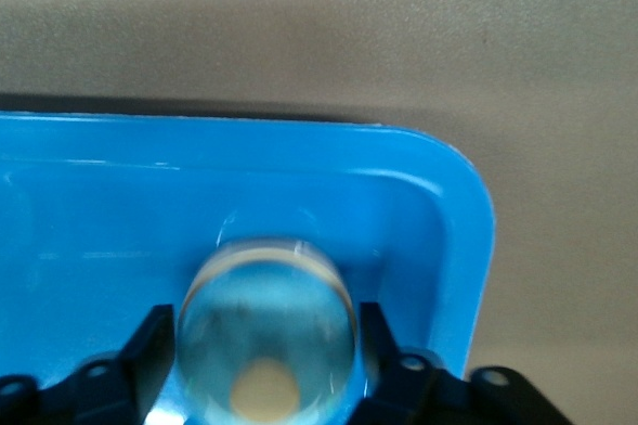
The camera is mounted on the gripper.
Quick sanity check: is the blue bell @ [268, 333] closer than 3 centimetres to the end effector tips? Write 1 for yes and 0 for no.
0
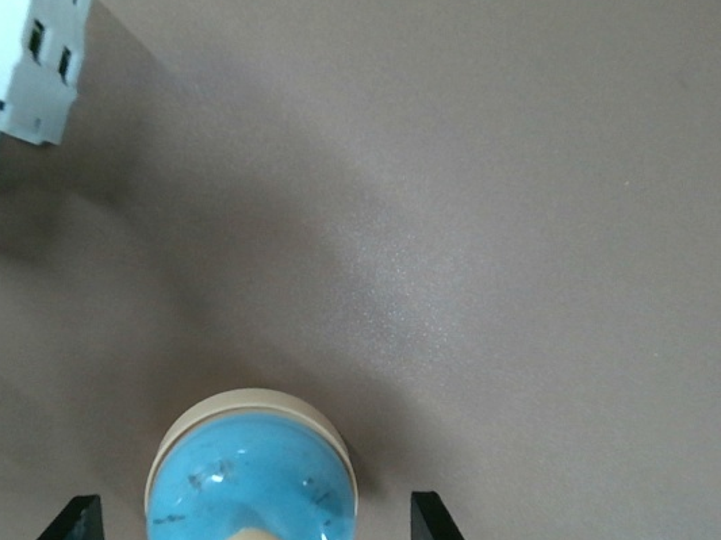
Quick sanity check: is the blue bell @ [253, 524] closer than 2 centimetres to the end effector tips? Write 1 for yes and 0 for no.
0
